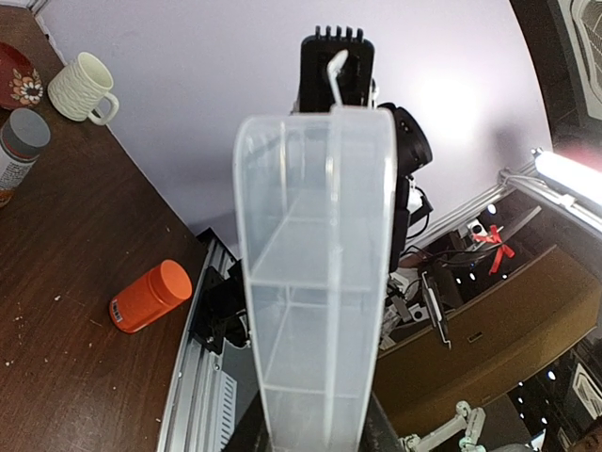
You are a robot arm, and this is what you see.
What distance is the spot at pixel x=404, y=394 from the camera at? 99 in
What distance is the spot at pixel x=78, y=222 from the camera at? 14 in
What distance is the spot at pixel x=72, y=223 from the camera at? 14 in
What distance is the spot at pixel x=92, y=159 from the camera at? 17 in
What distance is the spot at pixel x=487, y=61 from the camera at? 23 in
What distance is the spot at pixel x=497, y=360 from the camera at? 87 in
